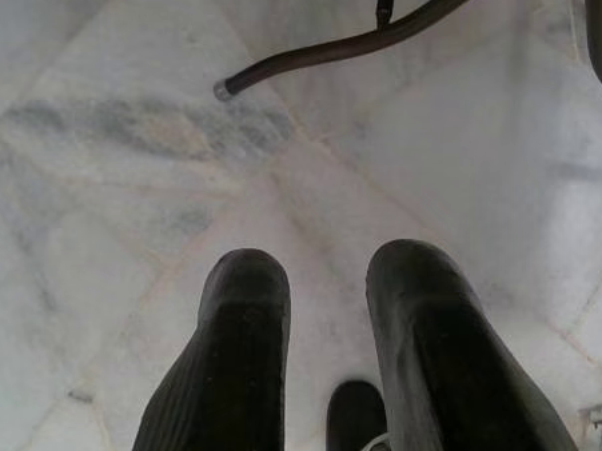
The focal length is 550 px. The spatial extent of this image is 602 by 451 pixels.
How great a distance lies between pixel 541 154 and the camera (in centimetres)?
68.9

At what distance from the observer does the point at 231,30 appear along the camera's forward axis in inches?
29.01

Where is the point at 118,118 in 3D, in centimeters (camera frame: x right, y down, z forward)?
(-24.2, -14.1, 72.3)

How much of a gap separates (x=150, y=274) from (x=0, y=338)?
20.5 cm

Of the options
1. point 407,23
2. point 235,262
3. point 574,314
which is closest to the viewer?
point 235,262

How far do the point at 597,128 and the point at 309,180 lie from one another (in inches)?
14.39

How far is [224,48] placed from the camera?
732 mm

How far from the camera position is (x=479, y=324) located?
0.273 feet

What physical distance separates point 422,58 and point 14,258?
583 millimetres

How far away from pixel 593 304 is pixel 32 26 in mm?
824

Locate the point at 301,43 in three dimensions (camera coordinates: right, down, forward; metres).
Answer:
(-0.002, -0.238, 0.727)

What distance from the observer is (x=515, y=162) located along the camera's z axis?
68.7 centimetres

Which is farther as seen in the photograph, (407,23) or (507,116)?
(507,116)

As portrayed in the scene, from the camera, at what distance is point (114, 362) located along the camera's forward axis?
657mm

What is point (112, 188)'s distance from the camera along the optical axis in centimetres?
70.3

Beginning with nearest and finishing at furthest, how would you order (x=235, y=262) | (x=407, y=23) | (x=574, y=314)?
1. (x=235, y=262)
2. (x=407, y=23)
3. (x=574, y=314)

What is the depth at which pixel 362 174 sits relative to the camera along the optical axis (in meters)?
0.690

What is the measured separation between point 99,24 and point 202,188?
0.281m

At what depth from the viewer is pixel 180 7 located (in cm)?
74.6

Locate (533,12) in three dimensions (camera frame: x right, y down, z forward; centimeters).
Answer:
(29.6, -27.2, 71.5)

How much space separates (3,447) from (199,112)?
48.0cm

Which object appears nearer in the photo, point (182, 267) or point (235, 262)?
point (235, 262)

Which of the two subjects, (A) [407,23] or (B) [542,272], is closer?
(A) [407,23]
